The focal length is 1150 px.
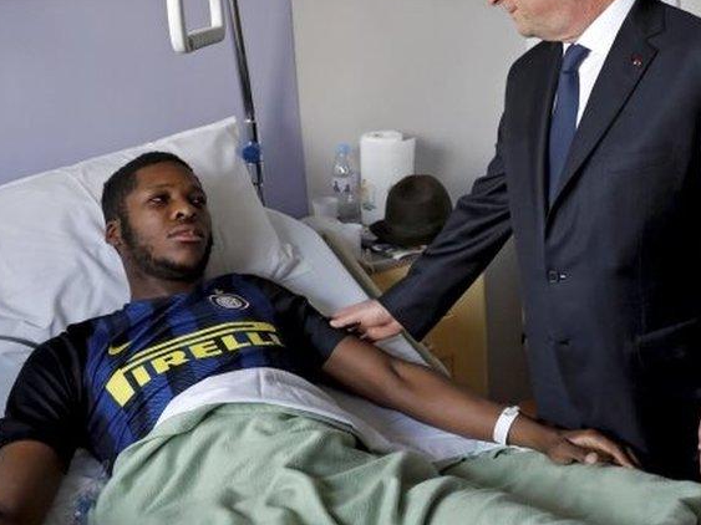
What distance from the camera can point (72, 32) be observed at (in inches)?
101

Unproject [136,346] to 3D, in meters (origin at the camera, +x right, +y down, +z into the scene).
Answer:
(-0.38, 0.15, 2.07)

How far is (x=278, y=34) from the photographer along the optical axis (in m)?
2.85

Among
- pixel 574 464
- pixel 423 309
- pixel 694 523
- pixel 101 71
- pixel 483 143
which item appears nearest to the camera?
pixel 694 523

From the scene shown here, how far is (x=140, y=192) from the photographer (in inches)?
89.3

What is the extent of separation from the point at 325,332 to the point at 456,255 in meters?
0.30

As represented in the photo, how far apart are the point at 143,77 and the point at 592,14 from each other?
4.11 ft

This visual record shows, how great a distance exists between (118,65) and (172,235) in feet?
1.99

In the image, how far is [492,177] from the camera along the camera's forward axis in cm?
206

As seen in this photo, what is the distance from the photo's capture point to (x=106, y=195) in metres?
2.34

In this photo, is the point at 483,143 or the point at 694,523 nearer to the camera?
the point at 694,523

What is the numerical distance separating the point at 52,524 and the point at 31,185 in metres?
0.80

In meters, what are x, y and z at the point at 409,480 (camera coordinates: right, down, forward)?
(0.09, 0.33, 1.73)

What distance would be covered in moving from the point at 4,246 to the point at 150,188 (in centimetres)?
32

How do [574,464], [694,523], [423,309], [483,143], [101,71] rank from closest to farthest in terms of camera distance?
1. [694,523]
2. [574,464]
3. [423,309]
4. [101,71]
5. [483,143]

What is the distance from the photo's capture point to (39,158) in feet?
8.54

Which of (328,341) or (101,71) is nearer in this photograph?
(328,341)

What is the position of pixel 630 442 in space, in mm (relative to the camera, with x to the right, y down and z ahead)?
(469, 302, 1905)

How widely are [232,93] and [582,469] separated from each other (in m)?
1.44

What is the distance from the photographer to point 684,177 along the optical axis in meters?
1.73

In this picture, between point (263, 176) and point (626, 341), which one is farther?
point (263, 176)

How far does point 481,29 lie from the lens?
10.4ft

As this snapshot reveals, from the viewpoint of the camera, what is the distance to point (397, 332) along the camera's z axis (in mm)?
2230
